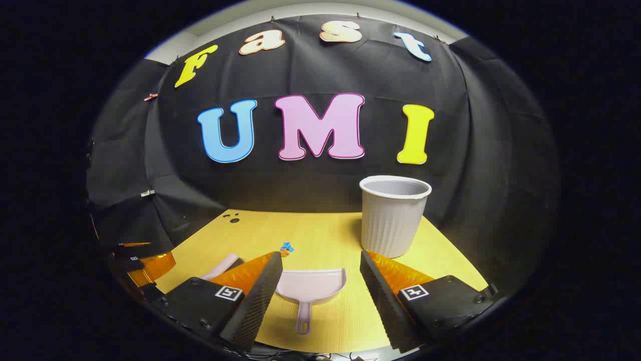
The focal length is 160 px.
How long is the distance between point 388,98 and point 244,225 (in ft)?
2.963

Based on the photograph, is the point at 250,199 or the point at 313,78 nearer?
the point at 313,78

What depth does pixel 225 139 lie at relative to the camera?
0.602 metres

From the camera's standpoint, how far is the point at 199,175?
684 millimetres

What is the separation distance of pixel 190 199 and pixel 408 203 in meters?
1.019

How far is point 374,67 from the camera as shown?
0.480m

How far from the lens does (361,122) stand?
595 millimetres

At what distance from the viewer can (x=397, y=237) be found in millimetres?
387

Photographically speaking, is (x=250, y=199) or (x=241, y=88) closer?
(x=241, y=88)

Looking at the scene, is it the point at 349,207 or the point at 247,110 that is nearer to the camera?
the point at 247,110

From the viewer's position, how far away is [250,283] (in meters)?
0.083

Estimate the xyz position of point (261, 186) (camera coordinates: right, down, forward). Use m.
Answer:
(-0.292, 0.012, 0.737)

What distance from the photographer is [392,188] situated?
1.699 ft

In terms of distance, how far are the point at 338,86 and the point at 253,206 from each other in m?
0.763

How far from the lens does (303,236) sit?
0.600 metres

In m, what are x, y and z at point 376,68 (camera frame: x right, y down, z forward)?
(0.235, -0.560, 0.482)

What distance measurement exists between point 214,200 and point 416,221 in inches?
37.15
